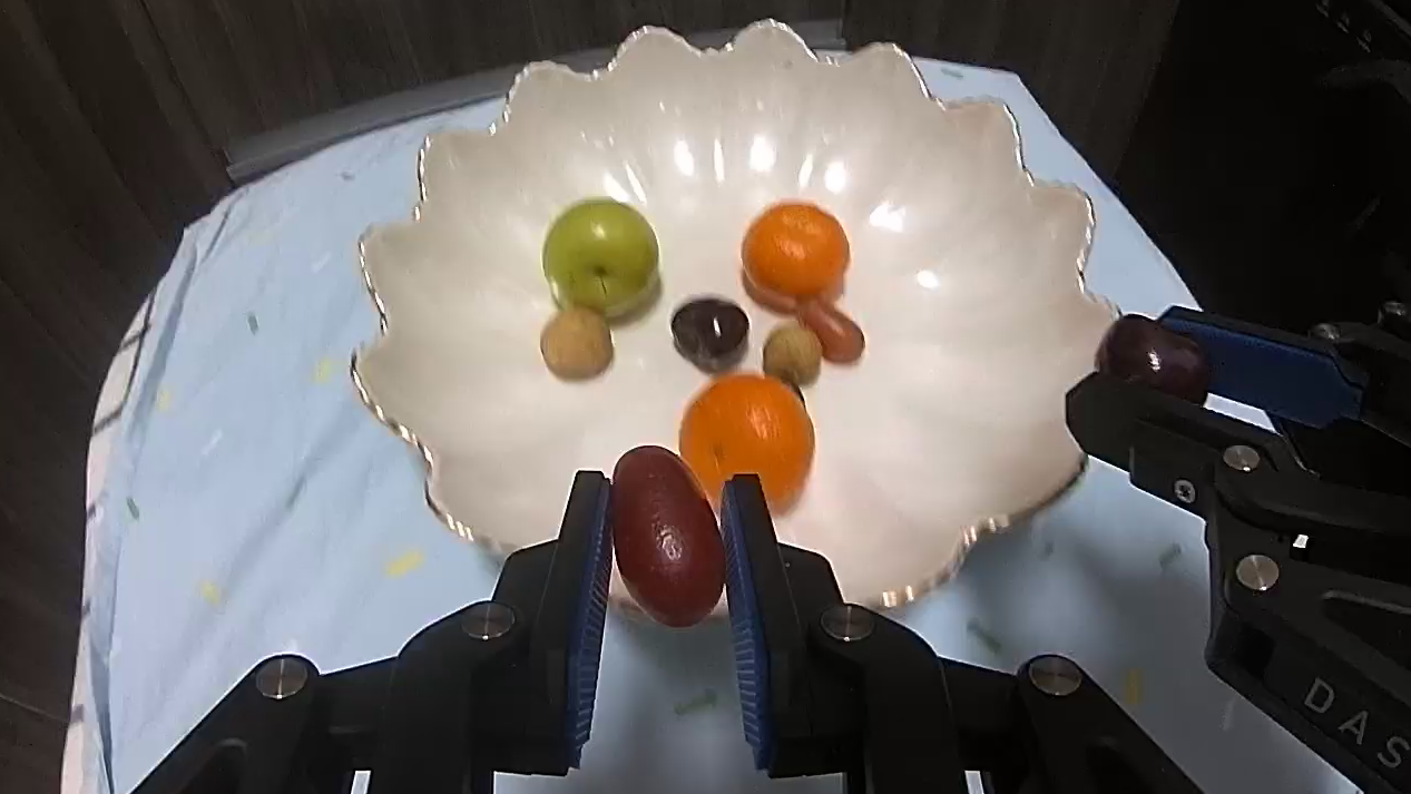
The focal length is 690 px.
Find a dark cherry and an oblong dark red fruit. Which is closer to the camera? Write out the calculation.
Dark cherry: at (711, 330), depth ≈ 26.4 cm
Oblong dark red fruit: at (665, 548), depth ≈ 11.2 cm
Compare the depths: 11.2 < 26.4
Closer: oblong dark red fruit
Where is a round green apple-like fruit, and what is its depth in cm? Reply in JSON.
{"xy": [599, 256], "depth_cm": 26.9}
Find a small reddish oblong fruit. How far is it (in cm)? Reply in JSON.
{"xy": [834, 330], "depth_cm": 26.7}
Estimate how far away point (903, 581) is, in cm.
16.1
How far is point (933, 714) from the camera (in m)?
0.06
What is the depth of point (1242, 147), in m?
0.51
